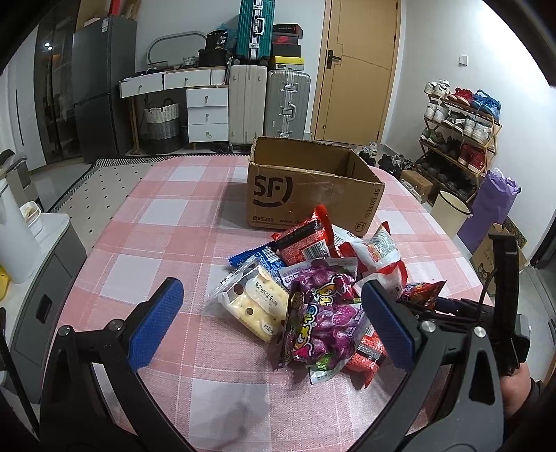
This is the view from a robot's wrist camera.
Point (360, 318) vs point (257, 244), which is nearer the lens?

Point (360, 318)

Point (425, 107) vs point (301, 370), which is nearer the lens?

Point (301, 370)

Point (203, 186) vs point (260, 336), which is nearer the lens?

Point (260, 336)

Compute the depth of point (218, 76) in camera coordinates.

165.8 centimeters

